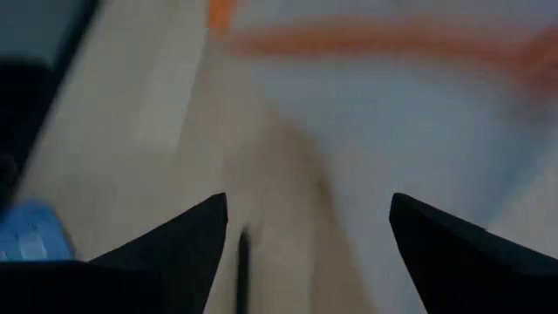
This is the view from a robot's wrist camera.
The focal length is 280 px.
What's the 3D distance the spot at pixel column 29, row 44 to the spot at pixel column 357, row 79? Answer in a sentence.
My estimate is 0.341 m.

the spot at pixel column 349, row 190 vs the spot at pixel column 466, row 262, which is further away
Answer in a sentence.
The spot at pixel column 349, row 190 is further away.

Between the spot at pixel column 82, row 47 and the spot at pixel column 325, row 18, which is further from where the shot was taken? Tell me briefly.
Looks like the spot at pixel column 325, row 18.

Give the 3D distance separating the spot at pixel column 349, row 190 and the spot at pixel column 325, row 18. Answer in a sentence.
That's roughly 0.212 m.

